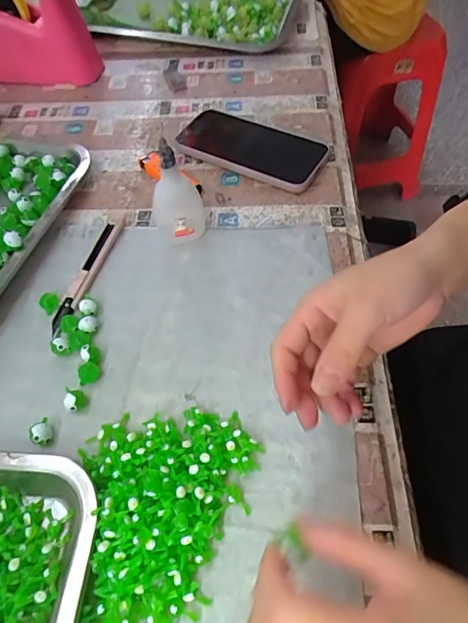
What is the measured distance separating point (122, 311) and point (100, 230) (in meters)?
0.11

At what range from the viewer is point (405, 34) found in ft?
3.61

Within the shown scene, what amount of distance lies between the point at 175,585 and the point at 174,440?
8.5 cm

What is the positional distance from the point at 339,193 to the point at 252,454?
0.911 feet

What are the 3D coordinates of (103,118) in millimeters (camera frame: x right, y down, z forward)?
(-166, -245, 550)

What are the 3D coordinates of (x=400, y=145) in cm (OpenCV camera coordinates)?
(67.6, -67.6, 176.9)

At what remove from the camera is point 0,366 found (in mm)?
353

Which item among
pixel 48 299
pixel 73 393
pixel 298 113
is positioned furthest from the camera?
pixel 298 113

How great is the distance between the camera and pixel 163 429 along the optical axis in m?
0.31

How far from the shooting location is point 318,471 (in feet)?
0.95

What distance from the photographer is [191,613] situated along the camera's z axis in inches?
9.76

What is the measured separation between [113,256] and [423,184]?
1516 mm

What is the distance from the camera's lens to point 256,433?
1.005 feet

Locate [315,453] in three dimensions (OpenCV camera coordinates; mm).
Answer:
(55, 97, 297)

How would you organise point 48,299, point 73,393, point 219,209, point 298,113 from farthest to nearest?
point 298,113, point 219,209, point 48,299, point 73,393

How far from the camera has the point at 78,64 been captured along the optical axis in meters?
0.67

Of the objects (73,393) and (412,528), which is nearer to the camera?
(412,528)

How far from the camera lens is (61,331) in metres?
0.36

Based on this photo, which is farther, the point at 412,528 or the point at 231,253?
the point at 231,253

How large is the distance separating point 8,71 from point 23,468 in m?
0.63

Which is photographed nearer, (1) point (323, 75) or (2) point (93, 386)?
(2) point (93, 386)

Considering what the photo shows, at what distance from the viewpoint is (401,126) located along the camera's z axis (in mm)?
1737

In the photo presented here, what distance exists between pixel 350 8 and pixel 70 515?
1.21 metres
